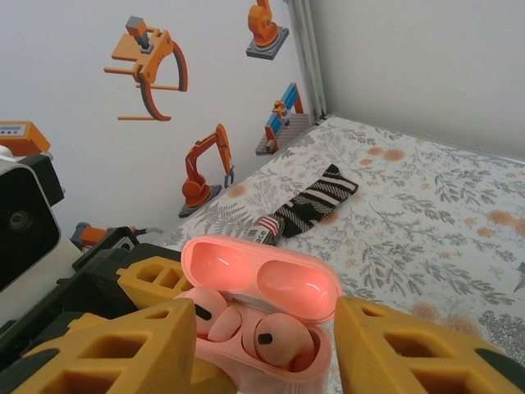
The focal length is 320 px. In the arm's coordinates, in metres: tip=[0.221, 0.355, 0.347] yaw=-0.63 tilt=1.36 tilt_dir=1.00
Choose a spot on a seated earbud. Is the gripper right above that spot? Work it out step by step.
Seated earbud: at (283, 338)
Spot straight below the gripper: (272, 327)
Offset right in the image ≈ 0.002 m
Offset up in the image ≈ -0.003 m
Image right, in the arm's axes = (cos(yaw), sin(yaw)) = (cos(-0.63), sin(-0.63)) = (0.808, -0.589)
Image up, in the arm's axes = (-sin(yaw), cos(yaw)) = (0.589, 0.808)
Move = offset right × image right + offset up × image up = 0.002 × (0.808, -0.589) + (-0.003) × (0.589, 0.808) = (0.000, -0.004) m
Goal = tip + move = (0.221, 0.355) + (0.000, -0.004) = (0.221, 0.351) m
Distance to move = √(0.000² + (-0.004)²) = 0.004 m
Lined up (within 0.02 m)? 0.004 < 0.02, so yes
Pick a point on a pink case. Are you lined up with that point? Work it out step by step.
Pink case: at (265, 279)
Spot straight below the gripper: (272, 327)
Offset right in the image ≈ -0.002 m
Offset up in the image ≈ 0.018 m
Image right, in the arm's axes = (cos(yaw), sin(yaw)) = (cos(-0.63), sin(-0.63)) = (0.808, -0.589)
Image up, in the arm's axes = (-sin(yaw), cos(yaw)) = (0.589, 0.808)
Move = offset right × image right + offset up × image up = -0.002 × (0.808, -0.589) + 0.018 × (0.589, 0.808) = (0.009, 0.016) m
Goal = tip + move = (0.221, 0.355) + (0.009, 0.016) = (0.230, 0.371) m
Distance to move = √(0.009² + 0.016²) = 0.018 m
Lined up (within 0.02 m)? 0.018 < 0.02, so yes
